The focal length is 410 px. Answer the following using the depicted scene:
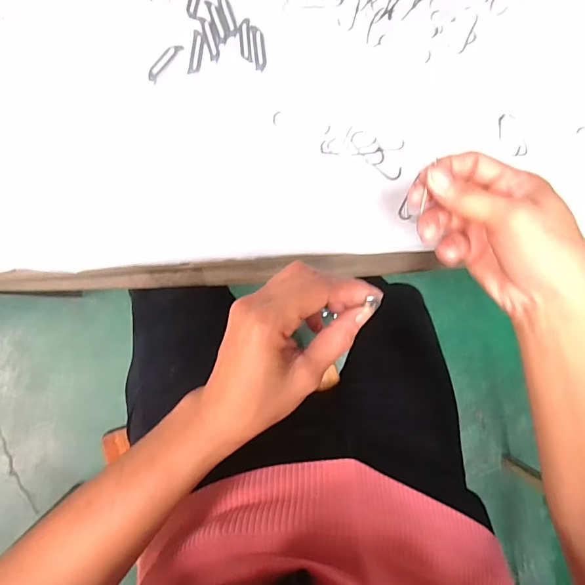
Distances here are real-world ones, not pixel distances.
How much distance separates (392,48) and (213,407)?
325 millimetres

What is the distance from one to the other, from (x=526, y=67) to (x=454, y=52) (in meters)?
0.067

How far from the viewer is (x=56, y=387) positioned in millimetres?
1036

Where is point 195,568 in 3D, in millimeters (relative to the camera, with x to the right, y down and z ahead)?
(-66, 187, 275)

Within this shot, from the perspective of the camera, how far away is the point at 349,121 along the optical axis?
34.1 centimetres

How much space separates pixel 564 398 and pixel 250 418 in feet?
0.604

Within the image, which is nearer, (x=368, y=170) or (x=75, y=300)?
(x=368, y=170)

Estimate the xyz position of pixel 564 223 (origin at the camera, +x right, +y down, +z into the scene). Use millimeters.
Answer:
(151, -38, 225)

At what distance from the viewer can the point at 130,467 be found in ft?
0.813

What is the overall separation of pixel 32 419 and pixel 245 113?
105.0 centimetres

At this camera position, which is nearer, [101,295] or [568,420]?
[568,420]

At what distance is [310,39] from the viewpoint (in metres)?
0.342

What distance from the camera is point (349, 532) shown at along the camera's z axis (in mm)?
272

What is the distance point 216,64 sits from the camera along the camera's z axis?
33.5 centimetres

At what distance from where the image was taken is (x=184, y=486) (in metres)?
0.243

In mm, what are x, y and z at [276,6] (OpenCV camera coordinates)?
(-13, -239, 340)

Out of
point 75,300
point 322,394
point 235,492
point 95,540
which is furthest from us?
point 75,300

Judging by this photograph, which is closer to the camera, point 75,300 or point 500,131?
point 500,131

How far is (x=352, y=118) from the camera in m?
0.341

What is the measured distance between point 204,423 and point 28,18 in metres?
0.343

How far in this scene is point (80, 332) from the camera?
103.7 centimetres

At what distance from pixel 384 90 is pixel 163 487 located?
0.342m

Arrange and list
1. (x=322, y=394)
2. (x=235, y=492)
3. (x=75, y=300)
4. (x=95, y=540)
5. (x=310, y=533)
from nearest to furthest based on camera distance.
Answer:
(x=95, y=540), (x=310, y=533), (x=235, y=492), (x=322, y=394), (x=75, y=300)
